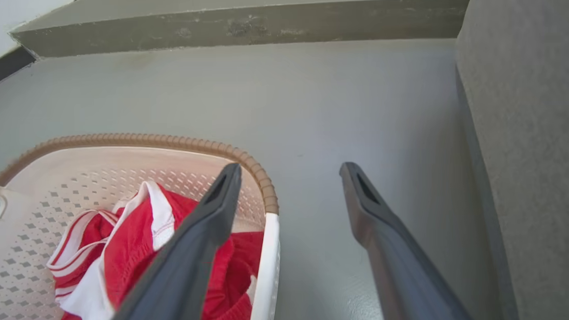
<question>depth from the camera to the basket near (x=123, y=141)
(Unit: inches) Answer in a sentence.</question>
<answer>Measured from the camera, the basket near (x=123, y=141) is 9.4 inches away.</answer>
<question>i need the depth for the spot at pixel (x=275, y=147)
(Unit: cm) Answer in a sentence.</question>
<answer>The camera sees the spot at pixel (x=275, y=147) at a depth of 35.3 centimeters.</answer>
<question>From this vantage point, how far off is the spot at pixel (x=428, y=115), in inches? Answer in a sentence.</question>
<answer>The spot at pixel (x=428, y=115) has a depth from the camera of 13.3 inches.</answer>
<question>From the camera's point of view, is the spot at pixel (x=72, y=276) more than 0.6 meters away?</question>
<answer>no</answer>
